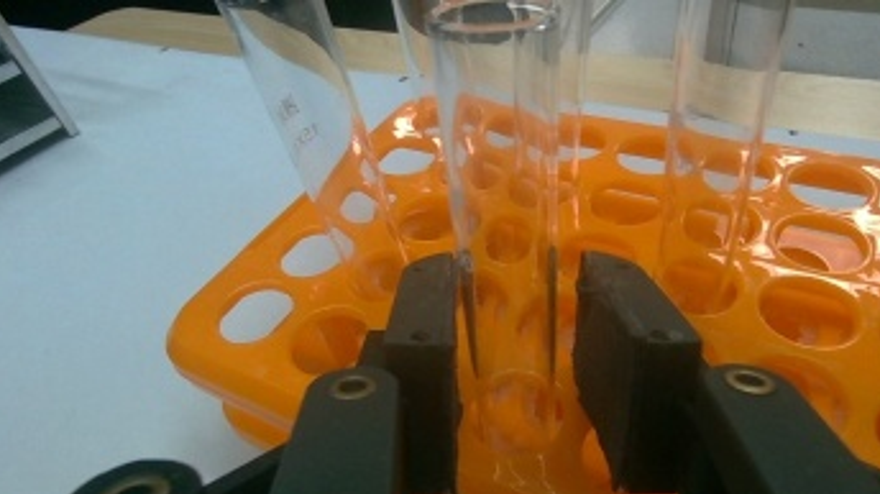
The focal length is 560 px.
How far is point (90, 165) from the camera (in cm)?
28.5
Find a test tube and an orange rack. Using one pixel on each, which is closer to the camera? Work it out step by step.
Test tube: at (292, 55), depth ≈ 8.8 cm
Orange rack: at (868, 305), depth ≈ 11.3 cm
Depths: 8.8 < 11.3
Closer to the camera: test tube
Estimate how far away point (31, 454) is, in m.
0.168
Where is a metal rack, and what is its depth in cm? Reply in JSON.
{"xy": [1, 111], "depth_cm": 28.8}
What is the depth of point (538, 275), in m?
0.079
